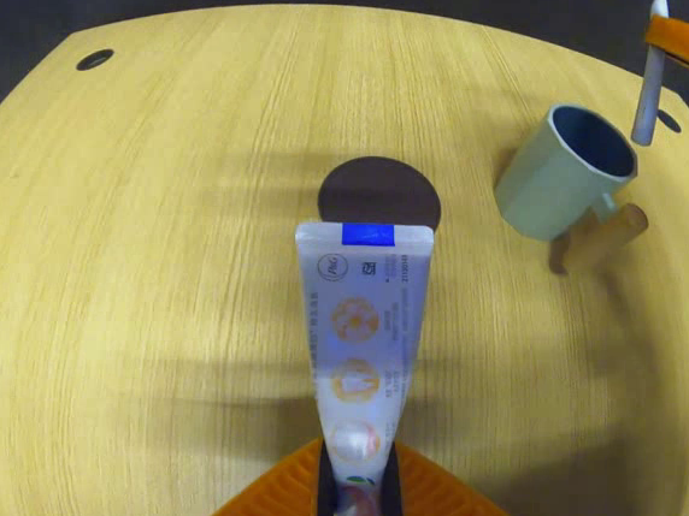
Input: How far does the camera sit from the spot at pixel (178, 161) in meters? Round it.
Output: 0.29 metres
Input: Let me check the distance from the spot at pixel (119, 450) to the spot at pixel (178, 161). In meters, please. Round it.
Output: 0.25 metres
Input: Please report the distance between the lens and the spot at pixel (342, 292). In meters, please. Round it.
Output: 0.09 metres
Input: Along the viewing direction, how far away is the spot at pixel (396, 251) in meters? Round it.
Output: 0.09 metres
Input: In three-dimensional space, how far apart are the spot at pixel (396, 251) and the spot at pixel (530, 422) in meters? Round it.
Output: 0.19 metres
